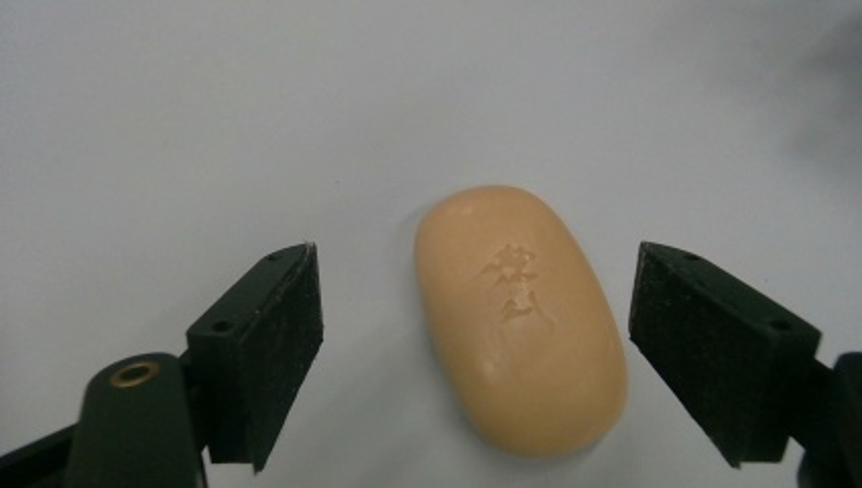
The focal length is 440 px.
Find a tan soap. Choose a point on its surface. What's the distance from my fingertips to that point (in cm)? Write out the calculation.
Where the fingertips would meet: at (468, 273), depth ≈ 11.4 cm
Tan soap: at (525, 336), depth ≈ 13.3 cm
Forward = object depth − fingertip depth = 13.3 − 11.4 = 1.9 cm
Right of the fingertips ≈ 1.9 cm
Down from the fingertips ≈ 2.0 cm
Total distance = √(forward² + right² + down²) = √(1.9² + 1.9² + 2.0²) = 3.3 cm
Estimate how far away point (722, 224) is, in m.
0.18
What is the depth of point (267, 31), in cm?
23.0
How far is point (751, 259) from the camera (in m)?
0.17
